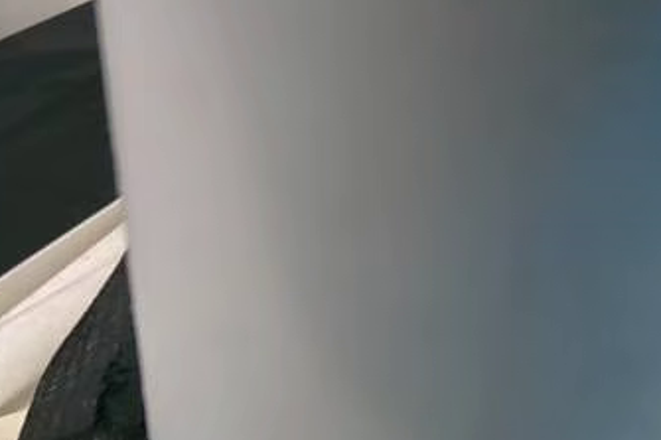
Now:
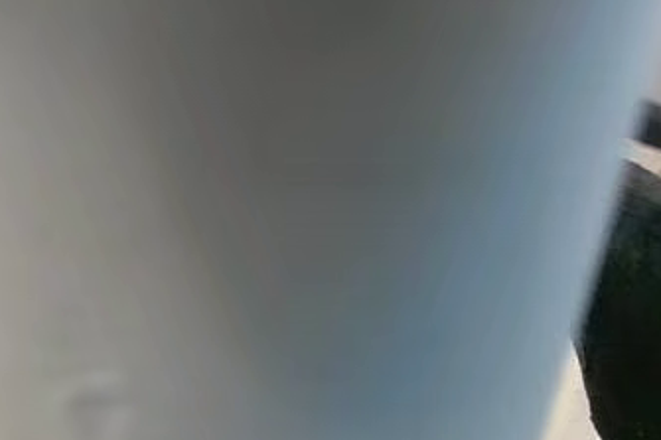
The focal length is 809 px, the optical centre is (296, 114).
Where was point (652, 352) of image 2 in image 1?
on the gripper
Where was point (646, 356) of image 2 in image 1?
on the gripper
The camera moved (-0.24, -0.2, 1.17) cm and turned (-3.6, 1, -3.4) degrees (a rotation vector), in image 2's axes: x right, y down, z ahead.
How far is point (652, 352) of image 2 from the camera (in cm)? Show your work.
In image 1: it moves with the camera, so can't triangulate
Depth ~ 7.0 cm
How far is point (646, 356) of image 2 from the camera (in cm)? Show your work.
In image 1: it moves with the camera, so can't triangulate
Depth ~ 7.1 cm
